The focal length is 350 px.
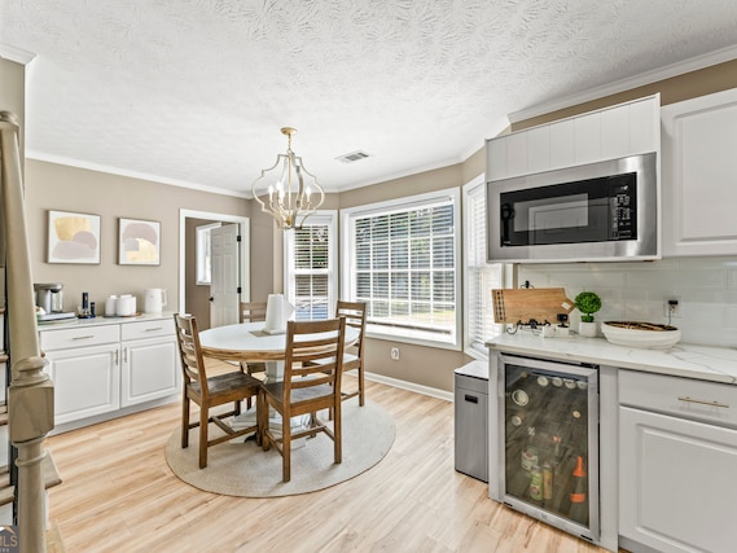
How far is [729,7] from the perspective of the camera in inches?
64.2

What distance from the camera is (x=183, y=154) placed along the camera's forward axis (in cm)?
327

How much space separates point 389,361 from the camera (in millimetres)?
4131

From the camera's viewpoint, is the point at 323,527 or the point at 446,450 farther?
the point at 446,450

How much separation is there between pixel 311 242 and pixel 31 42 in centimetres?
323

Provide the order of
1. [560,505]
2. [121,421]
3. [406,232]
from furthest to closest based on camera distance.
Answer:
[406,232]
[121,421]
[560,505]

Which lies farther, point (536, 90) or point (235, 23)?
point (536, 90)

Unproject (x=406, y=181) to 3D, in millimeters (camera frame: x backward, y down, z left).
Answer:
(-4014, -1076, -415)

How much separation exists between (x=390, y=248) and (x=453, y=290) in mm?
952

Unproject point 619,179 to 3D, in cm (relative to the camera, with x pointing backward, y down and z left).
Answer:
(-191, -51, -131)

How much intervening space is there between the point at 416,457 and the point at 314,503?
33.0 inches

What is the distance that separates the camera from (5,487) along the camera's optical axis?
114cm

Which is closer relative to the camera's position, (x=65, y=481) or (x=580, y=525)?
(x=580, y=525)

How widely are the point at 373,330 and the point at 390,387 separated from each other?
701mm

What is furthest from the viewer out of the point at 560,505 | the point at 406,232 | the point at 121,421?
the point at 406,232

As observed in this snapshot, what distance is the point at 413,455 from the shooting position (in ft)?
8.40

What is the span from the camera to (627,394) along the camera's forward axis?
167 centimetres

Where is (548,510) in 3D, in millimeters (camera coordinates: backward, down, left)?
(-1892, 1231, -939)

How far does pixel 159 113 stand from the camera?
2.43 metres

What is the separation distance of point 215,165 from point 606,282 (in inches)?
141

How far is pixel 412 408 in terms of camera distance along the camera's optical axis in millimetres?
3394

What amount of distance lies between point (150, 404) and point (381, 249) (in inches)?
116

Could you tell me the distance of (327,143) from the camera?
3.09 meters
